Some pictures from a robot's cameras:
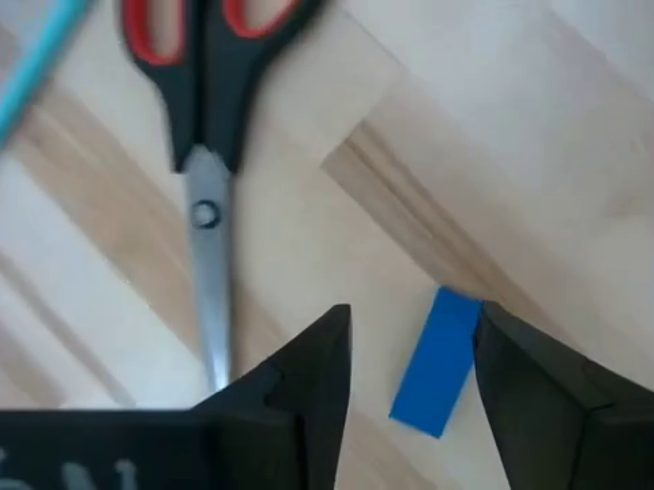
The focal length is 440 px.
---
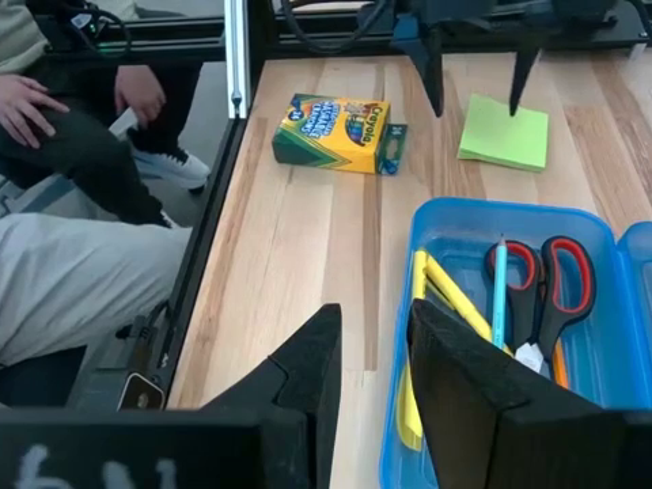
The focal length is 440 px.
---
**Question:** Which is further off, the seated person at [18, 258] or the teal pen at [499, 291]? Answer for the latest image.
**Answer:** The seated person

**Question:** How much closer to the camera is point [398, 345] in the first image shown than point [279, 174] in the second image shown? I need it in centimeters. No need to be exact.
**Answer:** 26 cm

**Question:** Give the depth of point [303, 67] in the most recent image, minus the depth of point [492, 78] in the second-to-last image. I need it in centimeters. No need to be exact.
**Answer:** 38 cm

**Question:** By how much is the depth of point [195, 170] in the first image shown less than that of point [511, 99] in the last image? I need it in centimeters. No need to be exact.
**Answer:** 20 cm

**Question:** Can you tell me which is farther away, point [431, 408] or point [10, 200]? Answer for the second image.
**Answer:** Point [10, 200]

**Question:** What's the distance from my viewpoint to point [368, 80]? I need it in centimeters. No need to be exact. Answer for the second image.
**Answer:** 49 cm

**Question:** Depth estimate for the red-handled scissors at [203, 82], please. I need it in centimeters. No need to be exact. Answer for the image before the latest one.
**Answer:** 16 cm

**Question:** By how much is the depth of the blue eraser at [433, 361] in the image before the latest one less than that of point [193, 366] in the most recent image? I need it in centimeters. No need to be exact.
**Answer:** 17 cm

